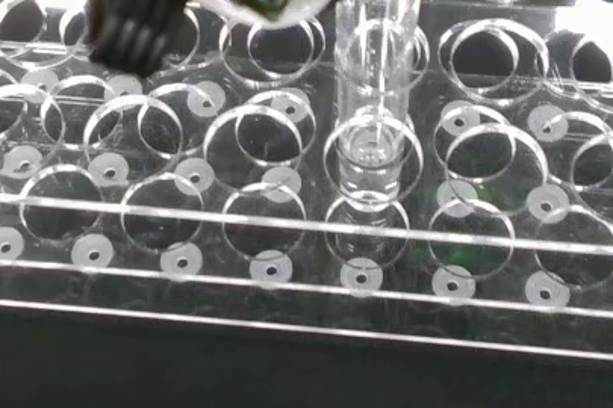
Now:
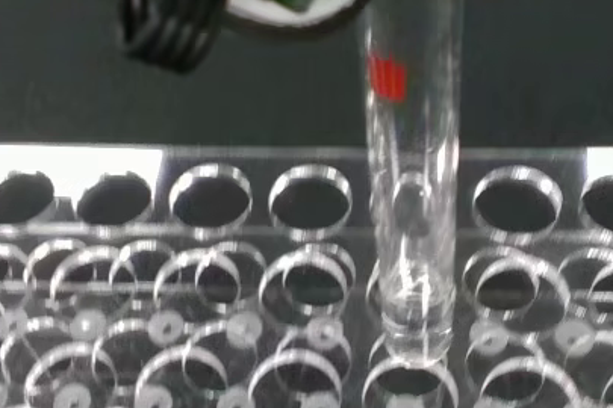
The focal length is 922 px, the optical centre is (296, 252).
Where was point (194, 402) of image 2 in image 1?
[150, 165]
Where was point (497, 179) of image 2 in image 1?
out of view
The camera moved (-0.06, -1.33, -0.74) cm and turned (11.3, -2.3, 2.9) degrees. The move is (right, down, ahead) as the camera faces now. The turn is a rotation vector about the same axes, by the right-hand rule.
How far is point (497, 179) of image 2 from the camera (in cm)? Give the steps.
Same point in image 1: out of view, so can't triangulate
Depth ≈ 21.8 cm
